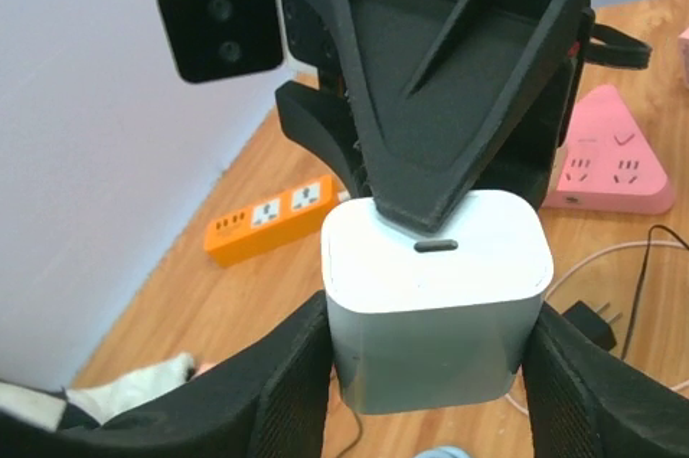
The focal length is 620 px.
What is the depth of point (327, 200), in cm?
65.1
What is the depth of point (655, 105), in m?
0.595
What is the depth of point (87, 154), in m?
0.711
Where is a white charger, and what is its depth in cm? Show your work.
Location: (434, 298)
Opposite edges: (328, 309), (542, 293)
Span in pixels = sqrt((542 - 328)^2 + (309 - 293)^2) = 215 px
Real span ≈ 3.8 cm
Distance = focal length * real span / span in pixels = 620 * 3.8 / 215 = 11.0 cm
